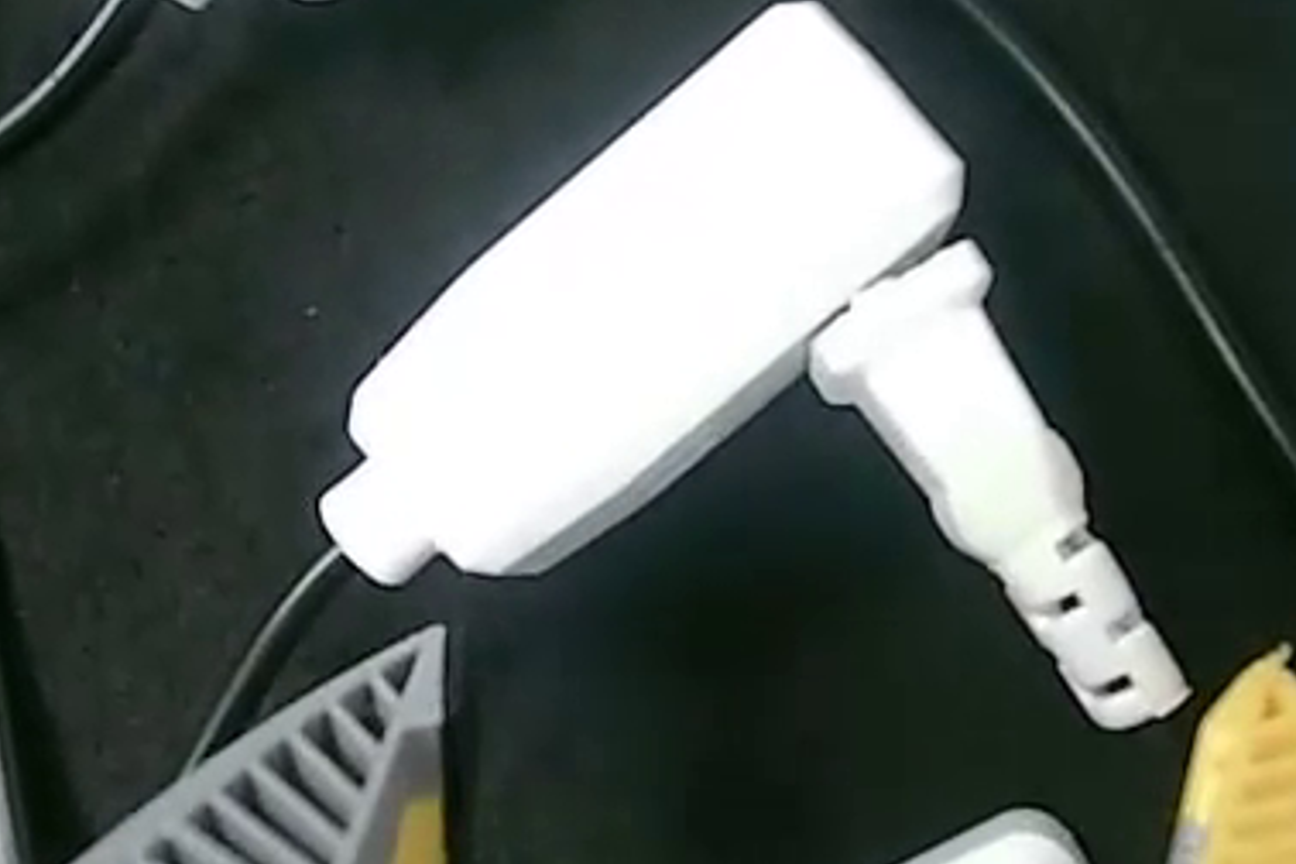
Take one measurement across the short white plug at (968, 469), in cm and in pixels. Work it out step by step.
True size ≈ 3.8 cm
Edge pixels: (880, 282), (1080, 704)
Size in pixels = √((1080 - 880)² + (704 - 282)²) = 467 px
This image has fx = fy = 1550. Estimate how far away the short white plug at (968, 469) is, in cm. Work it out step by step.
Distance from the camera = focal length × true size / size in pixels = 1550 × 3.8 / 467 = 12.6 cm
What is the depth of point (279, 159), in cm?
15.4
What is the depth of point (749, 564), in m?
0.137
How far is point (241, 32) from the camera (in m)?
0.157
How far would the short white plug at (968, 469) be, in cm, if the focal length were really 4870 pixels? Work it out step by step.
Distance from the camera = focal length × true size / size in pixels = 4870 × 3.8 / 467 = 39.6 cm
